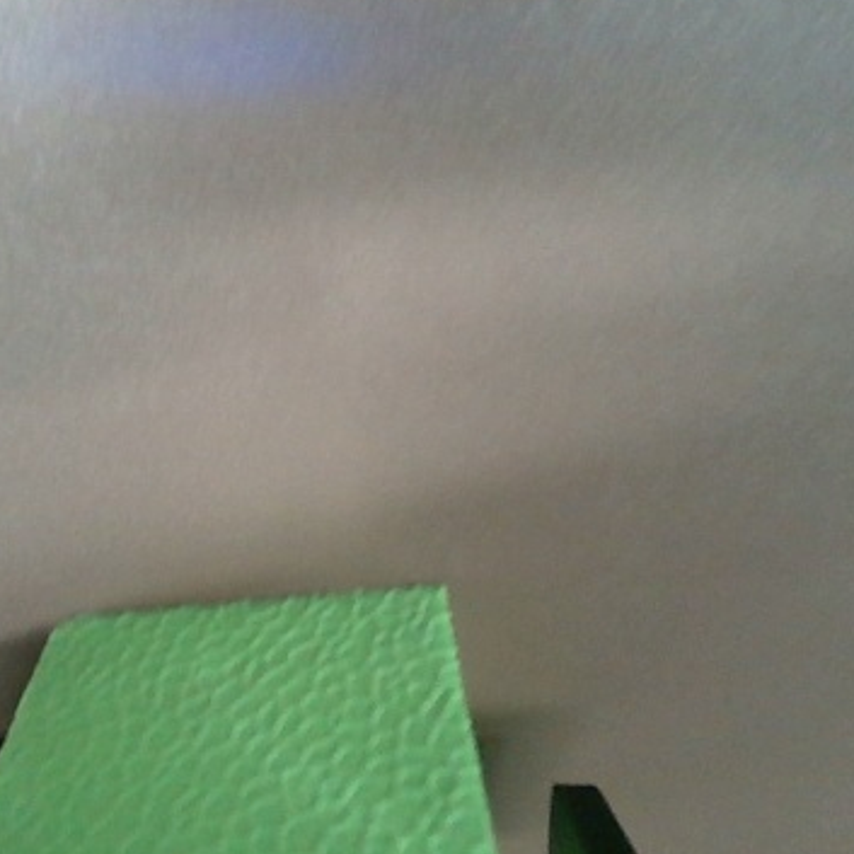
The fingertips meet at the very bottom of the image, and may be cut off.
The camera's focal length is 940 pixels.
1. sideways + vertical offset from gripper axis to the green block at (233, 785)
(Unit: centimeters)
0.1 centimeters to the left and 3.2 centimeters up to line up with the green block at (233, 785).
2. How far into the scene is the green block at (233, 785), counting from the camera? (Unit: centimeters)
The green block at (233, 785) sits about 10.7 centimeters away.
